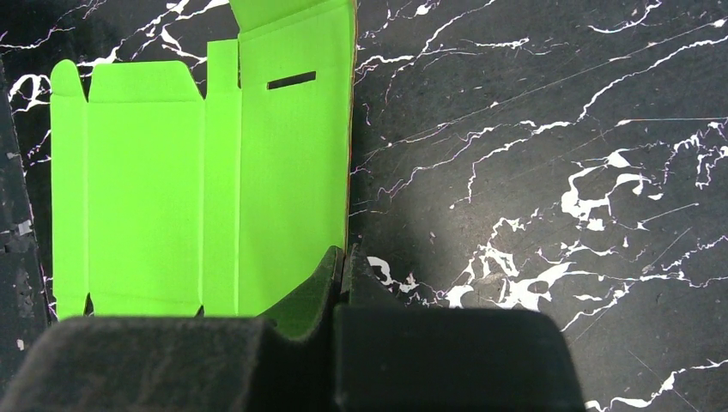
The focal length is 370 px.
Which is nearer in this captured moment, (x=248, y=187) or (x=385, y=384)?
(x=385, y=384)

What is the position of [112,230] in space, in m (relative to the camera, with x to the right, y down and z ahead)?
(-0.153, 0.012, 0.224)

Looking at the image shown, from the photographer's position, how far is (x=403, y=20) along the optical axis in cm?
21.1

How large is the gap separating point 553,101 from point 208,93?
0.611 ft

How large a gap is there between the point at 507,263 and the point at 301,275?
4.04 inches

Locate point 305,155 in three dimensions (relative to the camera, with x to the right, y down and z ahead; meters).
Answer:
(-0.028, -0.026, 0.176)

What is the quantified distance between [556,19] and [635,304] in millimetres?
150

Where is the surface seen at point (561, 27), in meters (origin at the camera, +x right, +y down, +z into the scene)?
(0.104, -0.097, 0.194)

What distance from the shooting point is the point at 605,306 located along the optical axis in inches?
6.96

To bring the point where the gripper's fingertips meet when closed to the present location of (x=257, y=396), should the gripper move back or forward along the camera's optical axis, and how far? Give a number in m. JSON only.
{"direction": "back", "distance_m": 0.115}

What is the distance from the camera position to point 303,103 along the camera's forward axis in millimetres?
174

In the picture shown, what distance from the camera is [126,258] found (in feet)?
0.72

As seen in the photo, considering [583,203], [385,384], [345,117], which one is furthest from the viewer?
[583,203]

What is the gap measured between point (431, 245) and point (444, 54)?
0.346ft

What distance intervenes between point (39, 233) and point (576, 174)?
0.33m

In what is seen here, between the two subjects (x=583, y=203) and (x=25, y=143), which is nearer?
(x=583, y=203)

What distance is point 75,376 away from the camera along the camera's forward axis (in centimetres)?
3.0

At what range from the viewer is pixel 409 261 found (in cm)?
19.6

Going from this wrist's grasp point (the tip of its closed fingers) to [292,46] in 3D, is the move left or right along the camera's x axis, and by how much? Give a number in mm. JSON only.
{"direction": "left", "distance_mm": 27}

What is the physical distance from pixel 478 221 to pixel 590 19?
0.396 ft

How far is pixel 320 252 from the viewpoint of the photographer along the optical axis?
0.563ft

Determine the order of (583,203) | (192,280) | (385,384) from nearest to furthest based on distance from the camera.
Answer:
(385,384) → (583,203) → (192,280)

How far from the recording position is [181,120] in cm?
21.3

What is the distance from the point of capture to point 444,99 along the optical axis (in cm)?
20.2

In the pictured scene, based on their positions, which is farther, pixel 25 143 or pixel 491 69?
pixel 25 143

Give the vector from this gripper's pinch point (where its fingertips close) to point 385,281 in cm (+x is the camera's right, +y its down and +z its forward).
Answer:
(1.9, 2.0, 4.8)

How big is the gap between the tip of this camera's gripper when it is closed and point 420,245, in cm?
6.0
